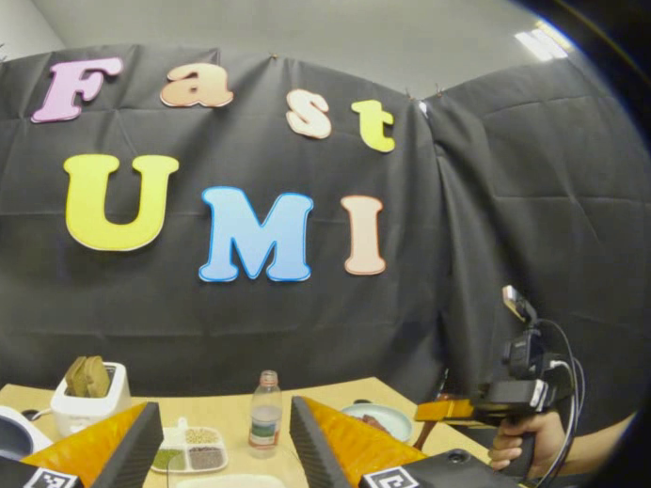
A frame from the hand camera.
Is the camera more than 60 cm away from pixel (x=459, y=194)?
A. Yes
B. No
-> A
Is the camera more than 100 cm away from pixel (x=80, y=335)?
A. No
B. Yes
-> A
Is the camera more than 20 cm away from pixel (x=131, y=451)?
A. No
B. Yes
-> A
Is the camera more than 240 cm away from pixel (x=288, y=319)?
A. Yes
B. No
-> B
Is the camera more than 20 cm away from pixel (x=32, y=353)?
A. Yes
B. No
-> A
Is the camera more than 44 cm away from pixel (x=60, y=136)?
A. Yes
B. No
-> A
